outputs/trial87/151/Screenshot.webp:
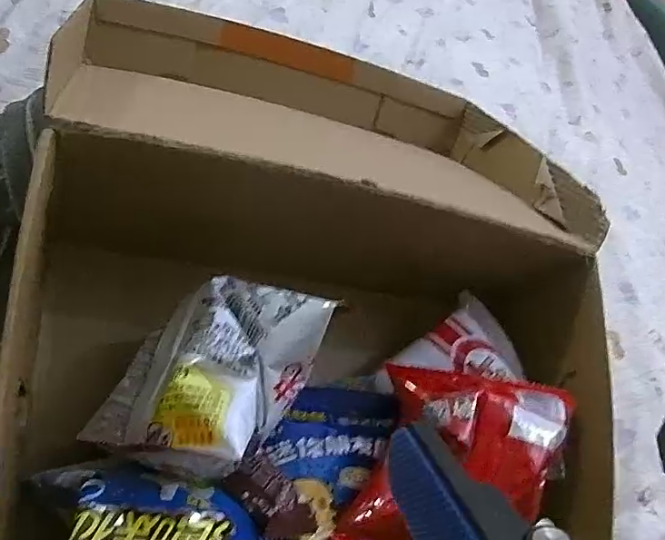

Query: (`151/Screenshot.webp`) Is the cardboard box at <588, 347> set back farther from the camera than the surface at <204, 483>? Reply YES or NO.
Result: YES
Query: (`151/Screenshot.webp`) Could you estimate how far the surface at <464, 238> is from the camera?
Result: 267 mm
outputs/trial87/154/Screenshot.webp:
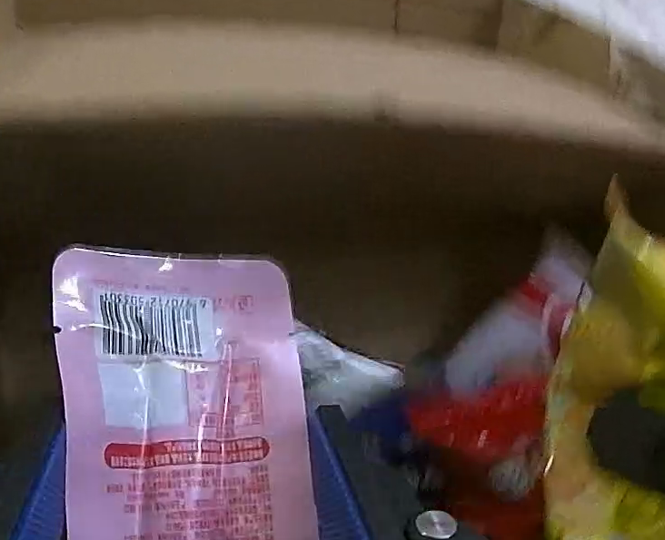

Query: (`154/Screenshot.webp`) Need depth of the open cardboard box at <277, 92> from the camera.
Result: 135 mm
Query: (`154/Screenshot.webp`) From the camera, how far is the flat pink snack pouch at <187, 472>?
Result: 113 mm
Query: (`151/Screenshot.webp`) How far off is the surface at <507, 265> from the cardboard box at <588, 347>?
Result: 65 mm
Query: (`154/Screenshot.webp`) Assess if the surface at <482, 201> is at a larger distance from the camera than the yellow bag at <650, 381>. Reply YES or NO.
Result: YES
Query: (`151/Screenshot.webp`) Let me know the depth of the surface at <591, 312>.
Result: 287 mm
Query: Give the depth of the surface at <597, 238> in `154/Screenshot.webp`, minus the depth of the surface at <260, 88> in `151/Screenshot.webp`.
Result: -113 mm
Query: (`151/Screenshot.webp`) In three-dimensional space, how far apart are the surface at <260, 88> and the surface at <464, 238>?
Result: 183 mm
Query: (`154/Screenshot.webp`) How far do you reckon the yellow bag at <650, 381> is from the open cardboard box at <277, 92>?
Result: 117 mm
